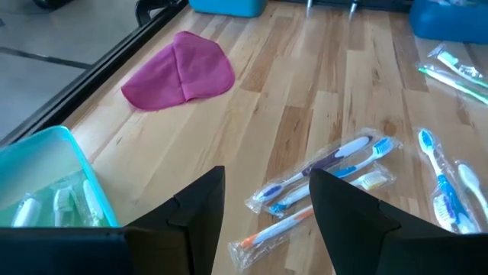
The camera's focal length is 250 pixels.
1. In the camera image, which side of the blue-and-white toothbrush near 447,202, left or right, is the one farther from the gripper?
right
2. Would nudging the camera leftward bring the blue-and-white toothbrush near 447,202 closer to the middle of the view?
no
